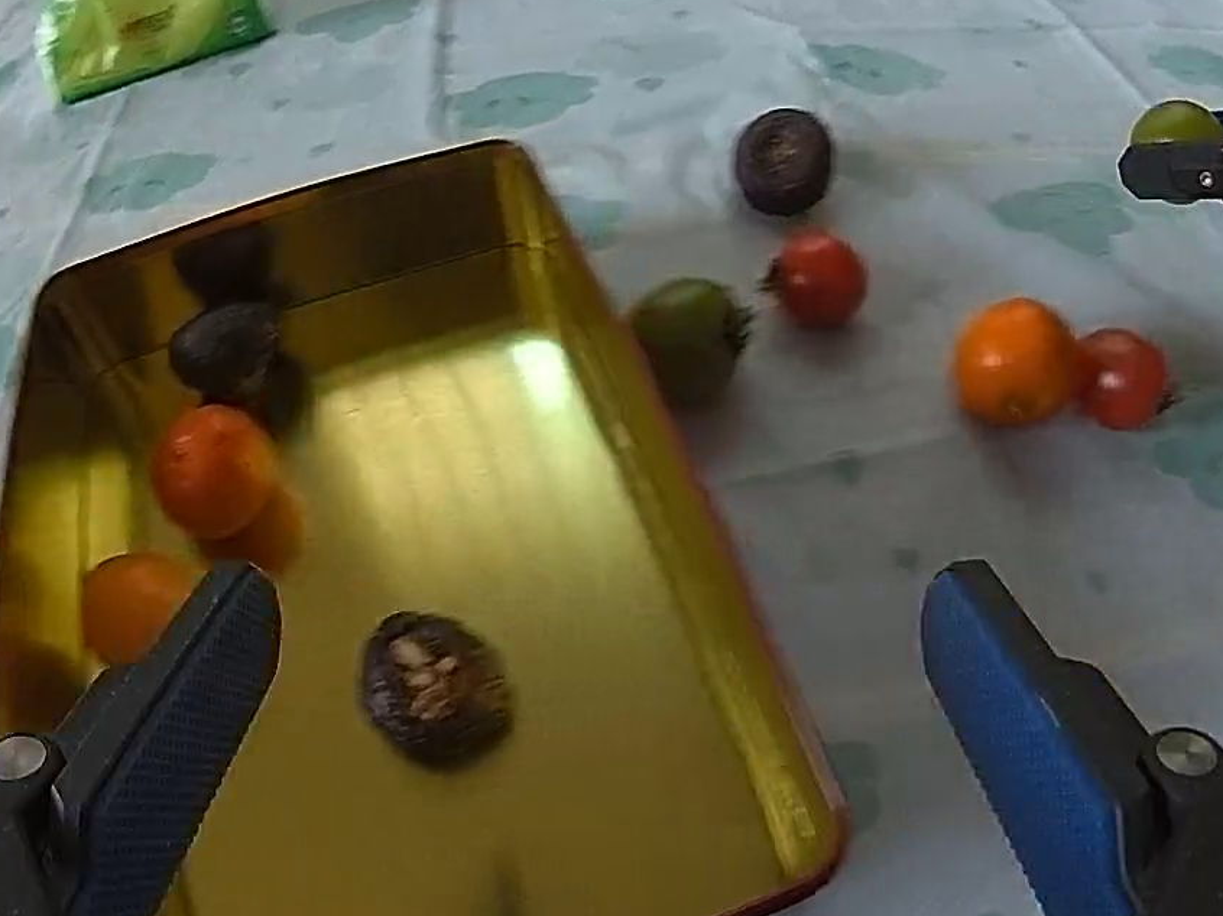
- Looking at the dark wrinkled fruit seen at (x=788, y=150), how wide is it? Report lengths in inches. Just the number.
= 1.5
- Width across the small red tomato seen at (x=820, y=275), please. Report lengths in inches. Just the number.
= 1.2
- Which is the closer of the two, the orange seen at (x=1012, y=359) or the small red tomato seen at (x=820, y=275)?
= orange
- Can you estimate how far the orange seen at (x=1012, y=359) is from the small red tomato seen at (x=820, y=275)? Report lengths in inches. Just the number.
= 2.7
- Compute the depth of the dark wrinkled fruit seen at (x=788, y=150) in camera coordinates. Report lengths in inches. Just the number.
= 12.5
